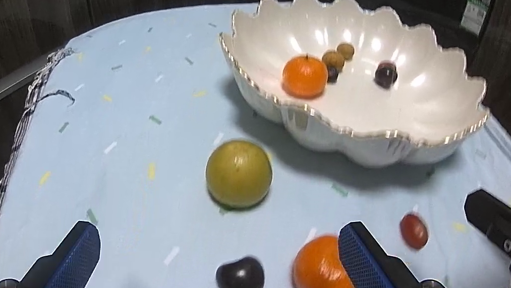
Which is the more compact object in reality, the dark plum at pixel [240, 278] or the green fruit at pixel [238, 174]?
the dark plum
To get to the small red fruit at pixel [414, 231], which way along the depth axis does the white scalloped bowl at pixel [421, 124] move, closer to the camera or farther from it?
closer
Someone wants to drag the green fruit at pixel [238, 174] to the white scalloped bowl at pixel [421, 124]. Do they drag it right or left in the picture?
right
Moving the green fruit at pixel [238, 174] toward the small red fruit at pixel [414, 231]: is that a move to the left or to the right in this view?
right
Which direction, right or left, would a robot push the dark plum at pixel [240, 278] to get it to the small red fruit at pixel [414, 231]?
right
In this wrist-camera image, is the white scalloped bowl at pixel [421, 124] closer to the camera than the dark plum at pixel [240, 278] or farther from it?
farther
